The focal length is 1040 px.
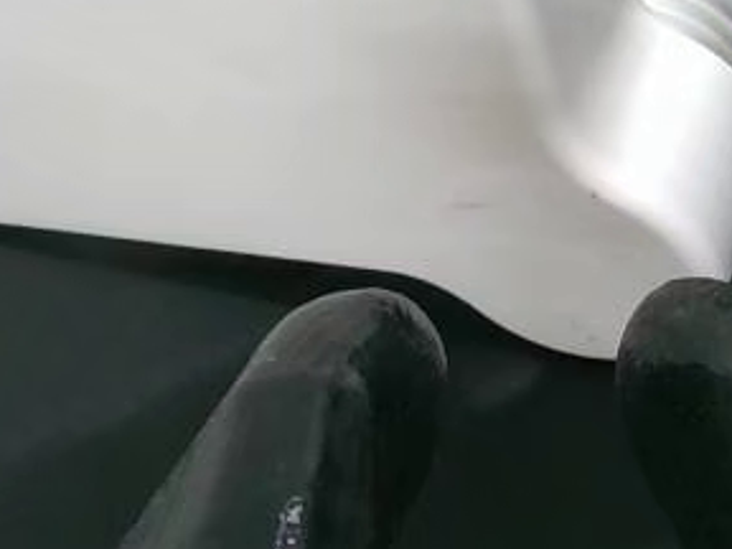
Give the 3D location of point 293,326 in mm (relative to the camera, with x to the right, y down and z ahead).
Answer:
(-6, 5, 90)

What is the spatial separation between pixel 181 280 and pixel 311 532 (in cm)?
14.7

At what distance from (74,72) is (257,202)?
0.115 feet

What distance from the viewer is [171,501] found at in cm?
6.8

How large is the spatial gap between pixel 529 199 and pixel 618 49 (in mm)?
24

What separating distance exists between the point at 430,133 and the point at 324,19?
0.021 metres

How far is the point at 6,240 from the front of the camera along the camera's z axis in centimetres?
23.8

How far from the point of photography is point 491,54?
0.121 m

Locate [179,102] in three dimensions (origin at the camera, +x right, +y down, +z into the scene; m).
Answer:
(-0.027, -0.025, 0.151)

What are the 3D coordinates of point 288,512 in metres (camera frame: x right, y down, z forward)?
(-0.005, 0.015, 0.063)

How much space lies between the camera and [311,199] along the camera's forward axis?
16.2 centimetres

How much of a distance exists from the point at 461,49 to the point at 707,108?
42 millimetres

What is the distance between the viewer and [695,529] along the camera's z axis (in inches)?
3.20

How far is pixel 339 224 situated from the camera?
16.3cm

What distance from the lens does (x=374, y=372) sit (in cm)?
8.1

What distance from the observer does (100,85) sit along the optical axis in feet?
0.515

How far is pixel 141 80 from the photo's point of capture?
0.150 metres
